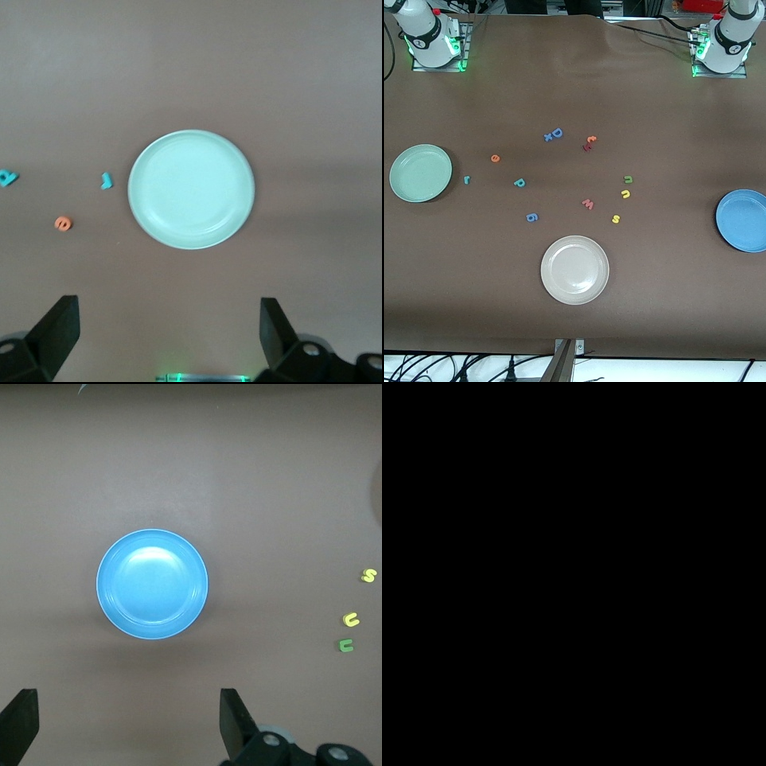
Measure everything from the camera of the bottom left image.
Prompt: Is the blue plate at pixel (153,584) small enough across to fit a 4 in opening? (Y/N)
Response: N

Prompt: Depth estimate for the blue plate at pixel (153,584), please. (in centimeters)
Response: 56.6 cm

